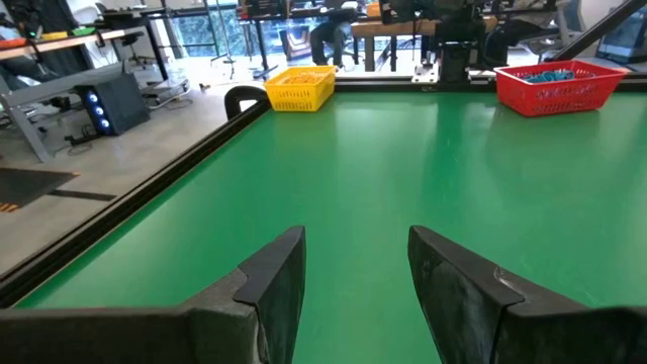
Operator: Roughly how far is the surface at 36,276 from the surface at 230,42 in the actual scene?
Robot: About 4.734 m apart.
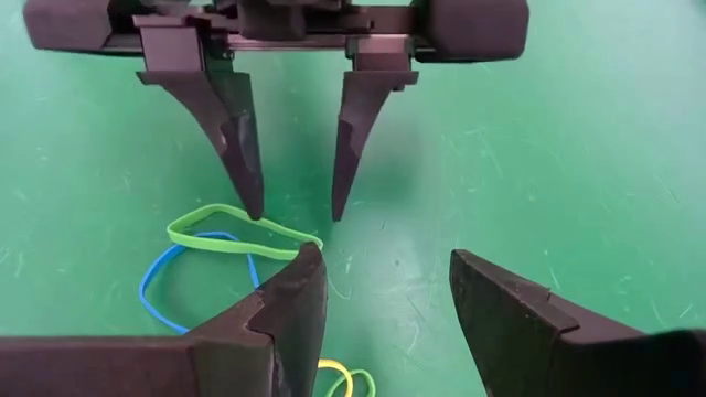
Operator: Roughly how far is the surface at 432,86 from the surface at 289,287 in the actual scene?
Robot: About 0.213 m apart.
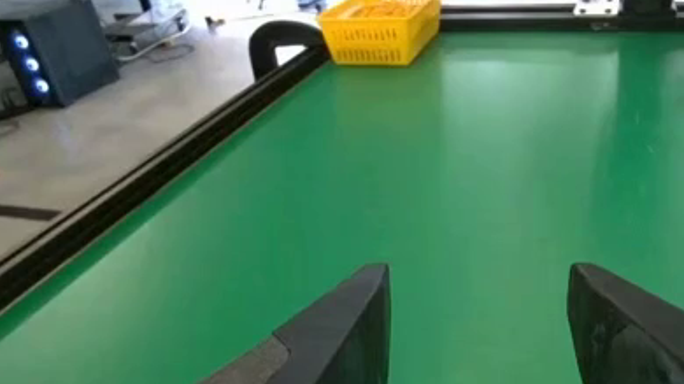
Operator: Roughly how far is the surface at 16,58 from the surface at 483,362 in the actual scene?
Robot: About 3.426 m apart.
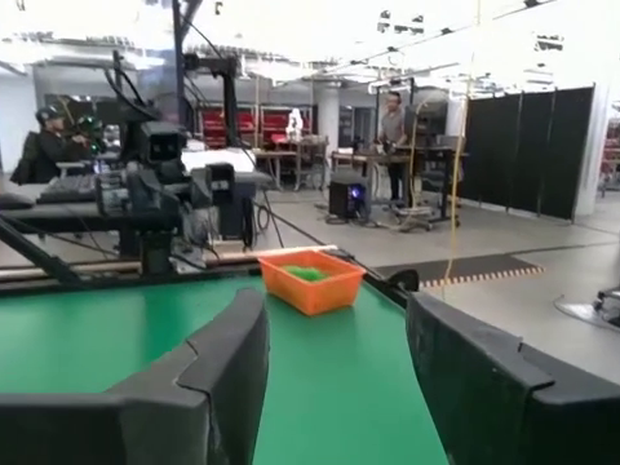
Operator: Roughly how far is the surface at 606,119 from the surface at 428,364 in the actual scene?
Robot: About 6.239 m apart.
